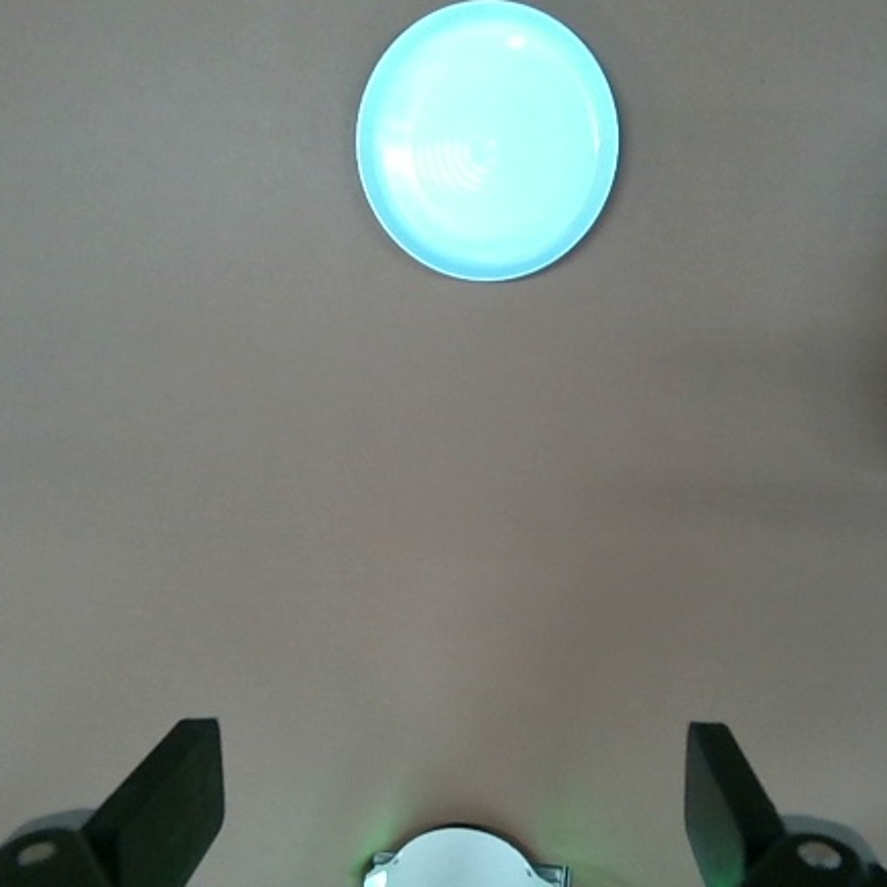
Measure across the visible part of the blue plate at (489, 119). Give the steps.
Real size ≈ 18.4 cm
Edges: (357, 140), (617, 140)
Size in the image = 617 − 357 = 260 px
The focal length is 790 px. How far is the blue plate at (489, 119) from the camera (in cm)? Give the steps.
Distance = focal length × real size / size in the image = 790 × 18.4 / 260 = 55.9 cm
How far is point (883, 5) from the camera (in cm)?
52.6
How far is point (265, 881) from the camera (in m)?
0.773
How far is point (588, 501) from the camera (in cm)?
63.8
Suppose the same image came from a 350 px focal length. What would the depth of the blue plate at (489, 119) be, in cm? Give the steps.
Distance = focal length × real size / size in the image = 350 × 18.4 / 260 = 24.8 cm
